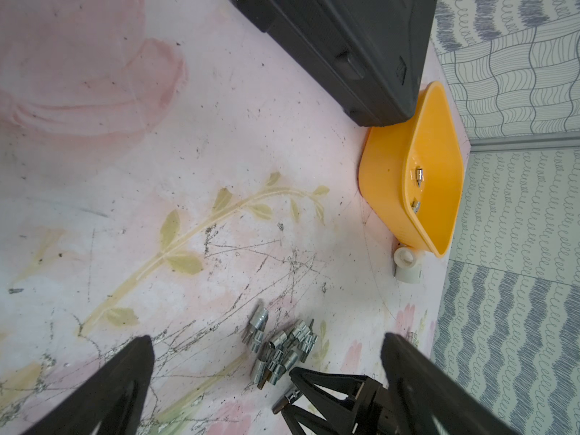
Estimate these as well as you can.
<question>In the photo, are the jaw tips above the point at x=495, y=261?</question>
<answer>No.</answer>
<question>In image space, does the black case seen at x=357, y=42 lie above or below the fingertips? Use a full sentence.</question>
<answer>The black case seen at x=357, y=42 appears above the fingertips in the image.</answer>
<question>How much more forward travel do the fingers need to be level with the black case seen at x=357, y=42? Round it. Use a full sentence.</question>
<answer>Looking down the gripper's axis, the fingertips are behind the black case seen at x=357, y=42 by 6 in.</answer>
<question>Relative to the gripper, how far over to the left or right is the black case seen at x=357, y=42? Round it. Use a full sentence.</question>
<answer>The lateral move that lines the hand up with the black case seen at x=357, y=42 is 3 in right.</answer>
